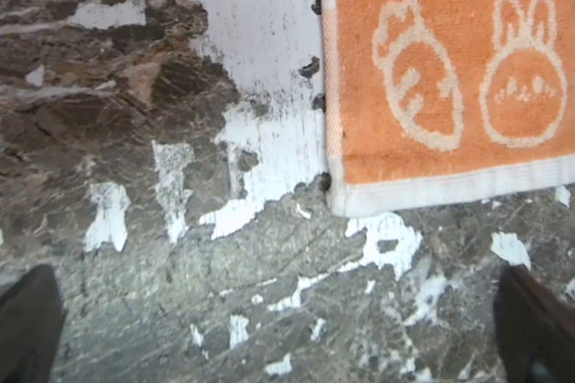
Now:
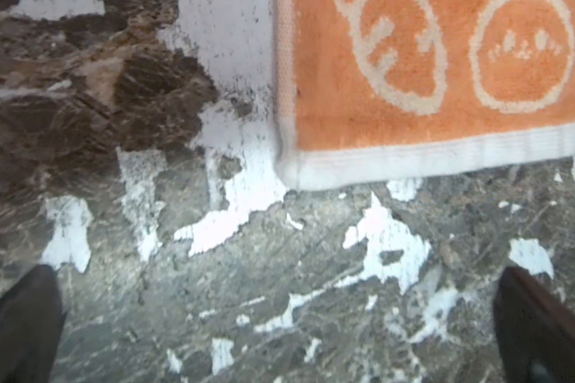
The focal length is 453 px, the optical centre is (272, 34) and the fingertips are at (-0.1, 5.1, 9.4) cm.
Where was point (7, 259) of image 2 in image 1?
[55, 237]
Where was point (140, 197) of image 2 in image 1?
[170, 185]
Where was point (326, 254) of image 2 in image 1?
[331, 242]
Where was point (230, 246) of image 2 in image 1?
[247, 231]
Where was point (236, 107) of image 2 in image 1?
[255, 107]
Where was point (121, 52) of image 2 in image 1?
[159, 58]
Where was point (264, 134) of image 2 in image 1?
[279, 133]
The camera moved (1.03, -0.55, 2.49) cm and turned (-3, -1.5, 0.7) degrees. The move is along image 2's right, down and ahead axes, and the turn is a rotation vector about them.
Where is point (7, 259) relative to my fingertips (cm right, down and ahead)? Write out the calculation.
Same point in image 1: (55, 237)
Lens distortion: small
Corrected for the turn = (55, 237) rotated by (3, 1.5, -0.7) degrees = (76, 209)
Parallax in x = 76 - 7 = 69 px
Pixels from centre = 76 - 272 = -196 px
Depth = (focal length · move right - pixels from centre · move ahead) / parallax = (453 · 1.03 - (-196) · 2.49) / 69 = (466.59 - (-488.04)) / 69 = 954.63 / 69 = 13.8 cm
Right of the camera ≈ -8.1 cm
Down from the camera ≈ 6.4 cm
Offset = (right, down, depth) - fingertips = (-8.1, 6.4, 13.8) - (-0.1, 5.1, 9.4) = (-8.0, 1.3, 4.4) cm
Between the fingers? no
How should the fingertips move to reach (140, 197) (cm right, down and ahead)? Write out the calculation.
Same point in image 1: (170, 185)
Lens distortion: small
Corrected for the turn = (170, 185) rotated by (3, 1.5, -0.7) degrees = (186, 159)
Parallax in x = 186 - 140 = 46 px
Pixels from centre = 186 - 272 = -86 px
Depth = (focal length · move right - pixels from centre · move ahead) / parallax = (453 · 1.03 - (-86) · 2.49) / 46 = (466.59 - (-214.14)) / 46 = 680.73 / 46 = 14.8 cm
Right of the camera ≈ -4.3 cm
Down from the camera ≈ 5.0 cm
Offset = (right, down, depth) - fingertips = (-4.3, 5.0, 14.8) - (-0.1, 5.1, 9.4) = (-4.2, -0.1, 5.4) cm
Between the fingers? no
